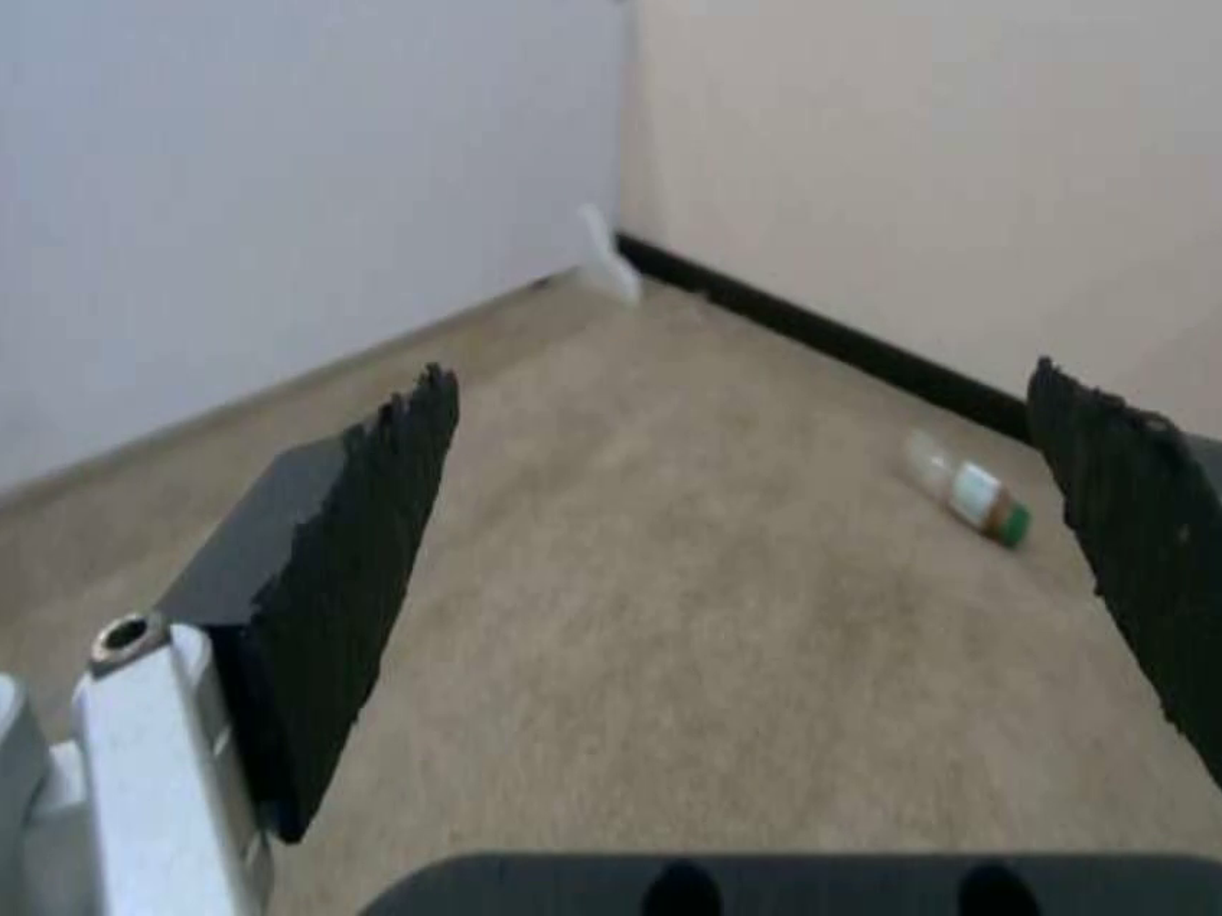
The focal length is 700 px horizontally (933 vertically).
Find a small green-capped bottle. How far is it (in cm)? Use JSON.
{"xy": [970, 491], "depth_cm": 86.6}
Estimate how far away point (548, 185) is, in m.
1.189
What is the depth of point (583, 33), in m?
1.174
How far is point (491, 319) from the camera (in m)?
1.126
